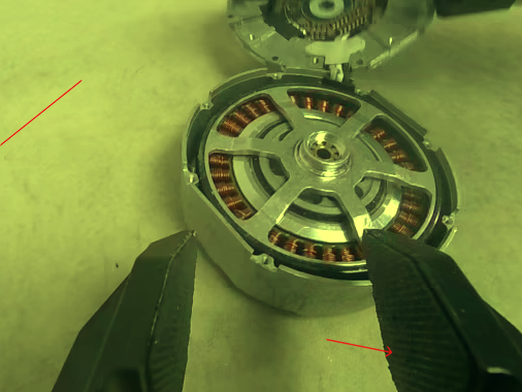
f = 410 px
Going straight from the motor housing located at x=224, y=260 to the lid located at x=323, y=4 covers 11.4 cm.
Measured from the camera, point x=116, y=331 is 6.7 cm away.
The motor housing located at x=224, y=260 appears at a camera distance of 11.2 cm.
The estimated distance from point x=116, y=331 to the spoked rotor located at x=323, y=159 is 7.6 cm.
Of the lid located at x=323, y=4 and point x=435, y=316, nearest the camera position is point x=435, y=316.
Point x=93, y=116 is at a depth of 14.8 cm.
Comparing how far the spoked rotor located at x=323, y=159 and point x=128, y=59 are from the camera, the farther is point x=128, y=59.
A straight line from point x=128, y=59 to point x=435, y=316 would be 15.4 cm long.
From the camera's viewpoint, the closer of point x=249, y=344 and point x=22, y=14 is point x=249, y=344.
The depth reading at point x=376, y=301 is 10.6 cm.
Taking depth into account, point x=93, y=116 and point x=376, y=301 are 11.5 cm apart.
